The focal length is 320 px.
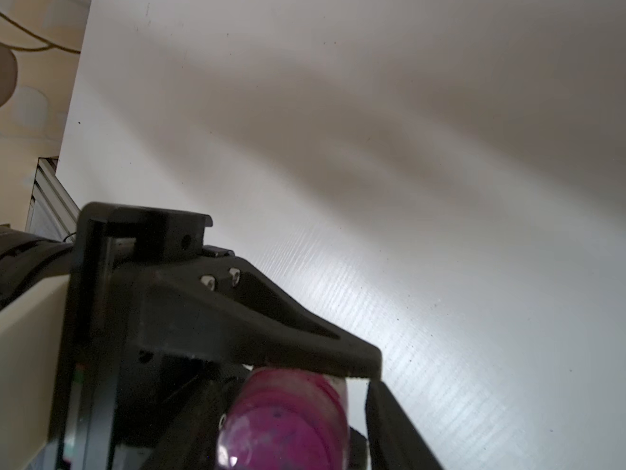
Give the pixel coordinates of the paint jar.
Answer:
[294, 380]

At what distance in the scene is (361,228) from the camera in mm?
236

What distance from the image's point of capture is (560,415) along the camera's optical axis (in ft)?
0.628

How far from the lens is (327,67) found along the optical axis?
24.0cm

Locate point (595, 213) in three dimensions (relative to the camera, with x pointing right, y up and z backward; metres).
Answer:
(0.144, 0.011, -0.178)

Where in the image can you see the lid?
[283, 444]

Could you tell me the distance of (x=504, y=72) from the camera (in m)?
0.190

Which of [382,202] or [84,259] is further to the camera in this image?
[382,202]

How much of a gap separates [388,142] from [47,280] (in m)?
0.201

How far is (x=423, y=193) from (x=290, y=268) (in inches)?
4.59

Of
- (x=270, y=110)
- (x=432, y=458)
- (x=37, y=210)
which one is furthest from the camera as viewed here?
(x=37, y=210)

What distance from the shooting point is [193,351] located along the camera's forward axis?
0.100 meters

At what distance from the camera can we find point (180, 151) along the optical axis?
0.323 m

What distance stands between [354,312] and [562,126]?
0.162 m

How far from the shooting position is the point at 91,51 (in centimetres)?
39.9

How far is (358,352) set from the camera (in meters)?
0.109

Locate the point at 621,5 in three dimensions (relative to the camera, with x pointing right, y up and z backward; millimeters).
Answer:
(151, 105, -167)

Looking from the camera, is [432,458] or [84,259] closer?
[432,458]

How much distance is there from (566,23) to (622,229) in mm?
104
